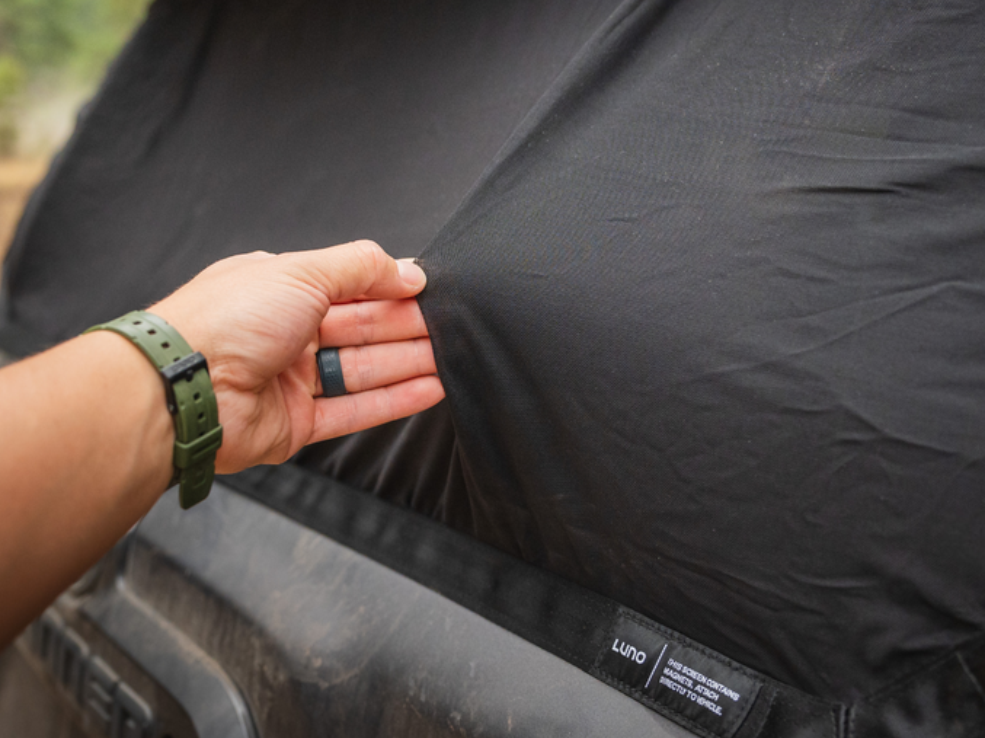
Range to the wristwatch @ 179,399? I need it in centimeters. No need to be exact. 43
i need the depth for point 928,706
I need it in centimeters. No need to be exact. 33
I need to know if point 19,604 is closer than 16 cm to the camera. no
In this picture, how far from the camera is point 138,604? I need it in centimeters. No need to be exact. 50
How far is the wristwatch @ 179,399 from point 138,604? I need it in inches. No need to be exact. 5
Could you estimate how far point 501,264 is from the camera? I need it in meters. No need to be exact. 0.41
